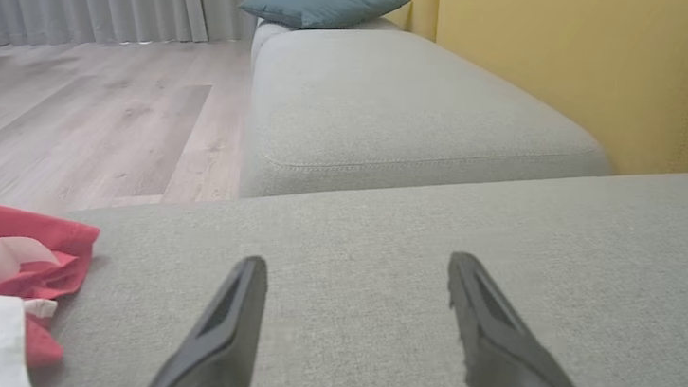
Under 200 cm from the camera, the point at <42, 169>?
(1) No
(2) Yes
2
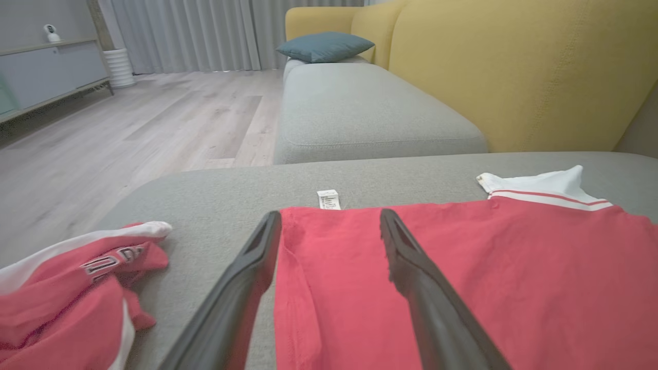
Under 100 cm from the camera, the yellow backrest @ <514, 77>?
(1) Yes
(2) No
1
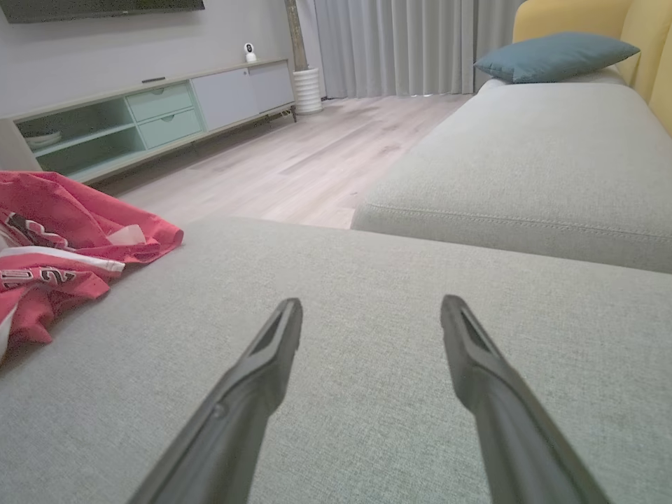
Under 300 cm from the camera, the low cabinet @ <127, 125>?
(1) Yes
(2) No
1
